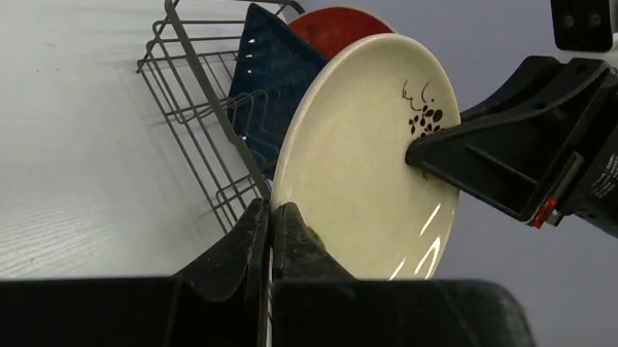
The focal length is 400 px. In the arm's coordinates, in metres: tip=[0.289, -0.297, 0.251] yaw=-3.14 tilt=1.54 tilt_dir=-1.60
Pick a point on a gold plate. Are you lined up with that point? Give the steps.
Gold plate: pixel (366, 160)
Where the gripper would land if it went straight down: (31, 323)
Offset right in the picture ≈ 0.052 m
Offset up in the picture ≈ 0.046 m
Picture right, in the arm's axes = (cos(yaw), sin(yaw)) = (cos(-3.14), sin(-3.14)) = (-1.000, -0.002)
Picture up, in the arm's axes = (-sin(yaw), cos(yaw)) = (0.002, -1.000)
Move = offset right × picture right + offset up × picture up = 0.052 × (-1.000, -0.002) + 0.046 × (0.002, -1.000) = (-0.052, -0.046) m
New position = tip + move = (0.289, -0.297) + (-0.052, -0.046) = (0.237, -0.343) m
Distance to move = √((-0.052)² + (-0.046)²) = 0.069 m
Lined up (within 0.02 m)? 0.069 ≥ 0.02, so no
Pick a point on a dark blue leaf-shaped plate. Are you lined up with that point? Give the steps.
Dark blue leaf-shaped plate: pixel (269, 87)
Where the gripper would land if it went straight down: (31, 323)
Offset right in the picture ≈ 0.129 m
Offset up in the picture ≈ 0.271 m
Picture right, in the arm's axes = (cos(yaw), sin(yaw)) = (cos(-3.14), sin(-3.14)) = (-1.000, -0.002)
Picture up, in the arm's axes = (-sin(yaw), cos(yaw)) = (0.002, -1.000)
Move = offset right × picture right + offset up × picture up = 0.129 × (-1.000, -0.002) + 0.271 × (0.002, -1.000) = (-0.128, -0.271) m
New position = tip + move = (0.289, -0.297) + (-0.128, -0.271) = (0.161, -0.568) m
Distance to move = √((-0.128)² + (-0.271)²) = 0.300 m
Lined up (within 0.02 m)? 0.300 ≥ 0.02, so no
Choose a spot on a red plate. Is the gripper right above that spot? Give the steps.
Red plate: pixel (345, 20)
Where the gripper would land if it went straight down: (31, 323)
Offset right in the picture ≈ 0.166 m
Offset up in the picture ≈ 0.352 m
Picture right, in the arm's axes = (cos(yaw), sin(yaw)) = (cos(-3.14), sin(-3.14)) = (-1.000, -0.002)
Picture up, in the arm's axes = (-sin(yaw), cos(yaw)) = (0.002, -1.000)
Move = offset right × picture right + offset up × picture up = 0.166 × (-1.000, -0.002) + 0.352 × (0.002, -1.000) = (-0.165, -0.352) m
New position = tip + move = (0.289, -0.297) + (-0.165, -0.352) = (0.124, -0.649) m
Distance to move = √((-0.165)² + (-0.352)²) = 0.389 m
Lined up (within 0.02 m)? 0.389 ≥ 0.02, so no
